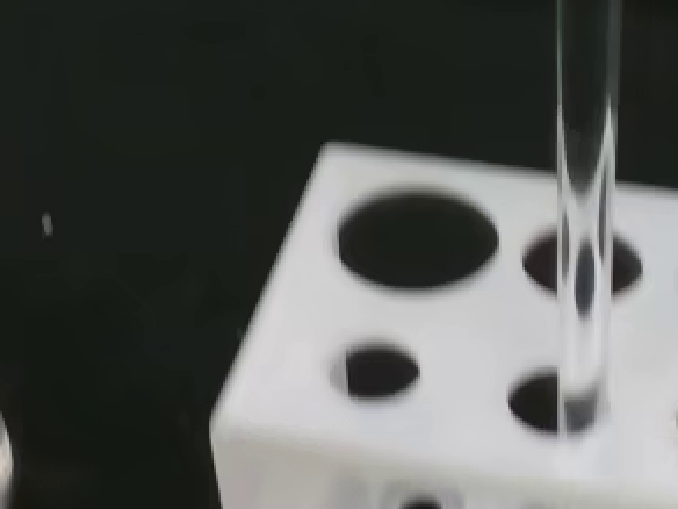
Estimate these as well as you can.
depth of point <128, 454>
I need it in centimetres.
33.7 cm
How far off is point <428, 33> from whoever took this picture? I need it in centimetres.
45.1 cm
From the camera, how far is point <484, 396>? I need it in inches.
9.0 in
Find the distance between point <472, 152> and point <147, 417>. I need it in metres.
0.127 m
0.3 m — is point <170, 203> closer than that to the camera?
no
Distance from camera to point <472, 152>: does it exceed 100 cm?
no
